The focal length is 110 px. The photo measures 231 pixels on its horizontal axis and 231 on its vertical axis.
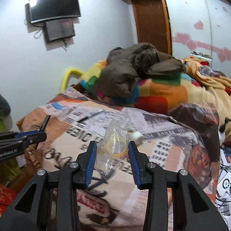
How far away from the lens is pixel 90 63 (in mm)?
1561

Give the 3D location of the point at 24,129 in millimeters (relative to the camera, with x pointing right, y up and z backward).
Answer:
(-445, -63, -394)

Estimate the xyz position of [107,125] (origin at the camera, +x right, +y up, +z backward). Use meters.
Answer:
(-0.029, -0.039, -0.408)

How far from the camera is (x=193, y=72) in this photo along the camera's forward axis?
0.49 meters

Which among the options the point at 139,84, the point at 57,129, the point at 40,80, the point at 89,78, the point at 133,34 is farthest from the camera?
the point at 133,34

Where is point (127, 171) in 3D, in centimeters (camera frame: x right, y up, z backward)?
(3.3, -14.8, -25.9)

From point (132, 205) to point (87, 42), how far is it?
72.15 inches

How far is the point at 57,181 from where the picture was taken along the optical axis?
0.06 metres

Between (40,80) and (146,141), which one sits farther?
(40,80)

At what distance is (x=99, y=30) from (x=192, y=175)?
82.26 inches

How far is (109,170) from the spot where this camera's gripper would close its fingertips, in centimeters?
17.7

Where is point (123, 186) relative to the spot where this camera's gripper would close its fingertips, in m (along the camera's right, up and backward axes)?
(0.026, -0.134, -0.101)

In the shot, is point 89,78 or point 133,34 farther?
point 133,34

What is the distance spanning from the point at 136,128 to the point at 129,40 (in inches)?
103.62

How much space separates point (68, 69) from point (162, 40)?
2.21 metres

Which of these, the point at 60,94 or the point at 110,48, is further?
the point at 110,48

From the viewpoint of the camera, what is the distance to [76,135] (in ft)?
1.29

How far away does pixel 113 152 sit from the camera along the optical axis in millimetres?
104

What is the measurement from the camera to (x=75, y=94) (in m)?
0.78

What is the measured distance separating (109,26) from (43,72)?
1.49 metres

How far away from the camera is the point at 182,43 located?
1348mm

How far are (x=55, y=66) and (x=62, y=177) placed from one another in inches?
56.45

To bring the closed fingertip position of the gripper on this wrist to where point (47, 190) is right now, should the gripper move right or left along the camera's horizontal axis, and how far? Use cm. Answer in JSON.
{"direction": "left", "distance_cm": 4.3}

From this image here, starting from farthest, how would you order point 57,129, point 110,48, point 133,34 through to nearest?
point 133,34, point 110,48, point 57,129

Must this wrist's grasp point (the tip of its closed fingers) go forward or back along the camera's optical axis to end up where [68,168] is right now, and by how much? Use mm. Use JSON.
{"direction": "back", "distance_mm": 59}

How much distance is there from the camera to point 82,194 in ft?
0.82

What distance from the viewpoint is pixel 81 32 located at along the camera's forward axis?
1210 millimetres
